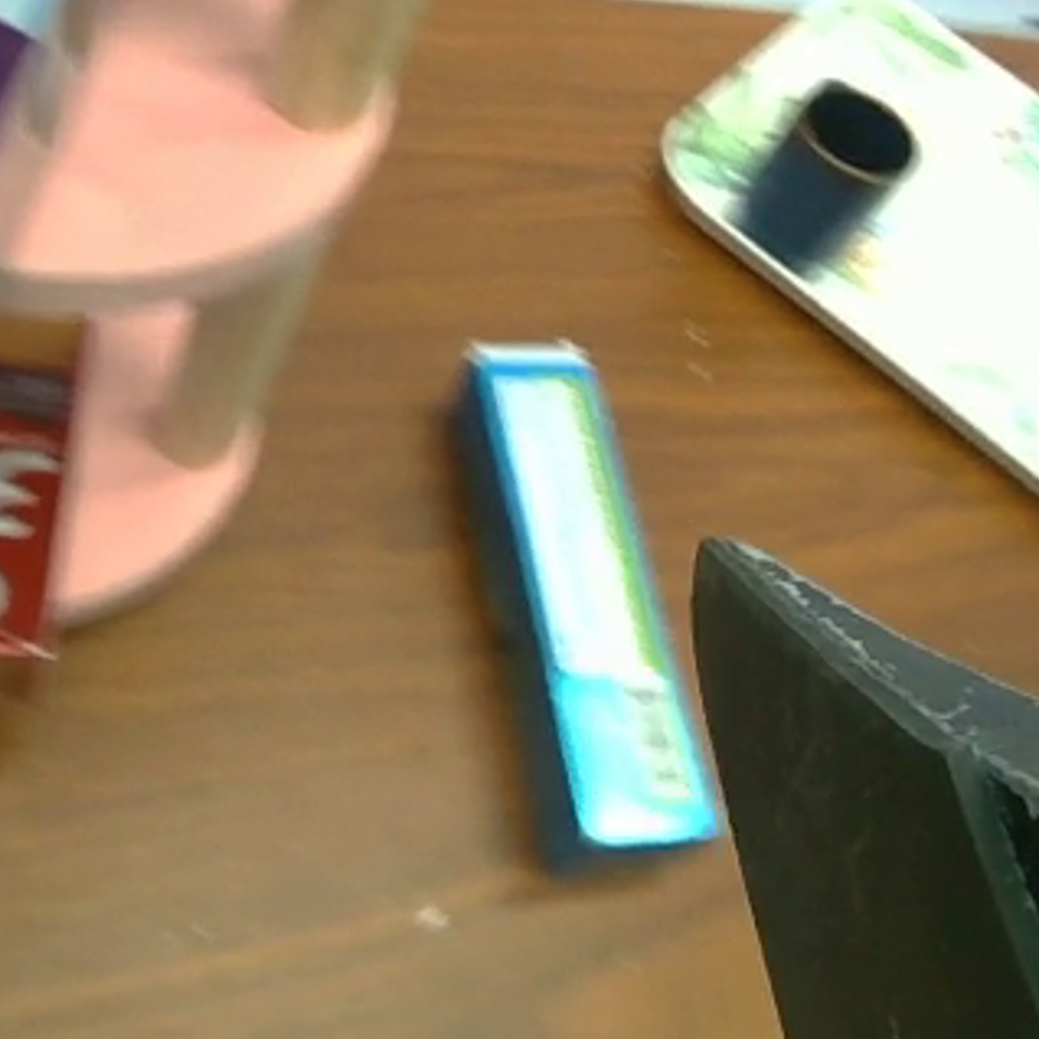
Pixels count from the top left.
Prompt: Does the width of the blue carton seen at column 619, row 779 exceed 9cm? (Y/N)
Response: N

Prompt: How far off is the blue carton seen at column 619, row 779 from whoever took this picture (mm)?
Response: about 407mm

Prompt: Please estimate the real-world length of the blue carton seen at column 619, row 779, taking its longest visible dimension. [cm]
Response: about 19.2cm

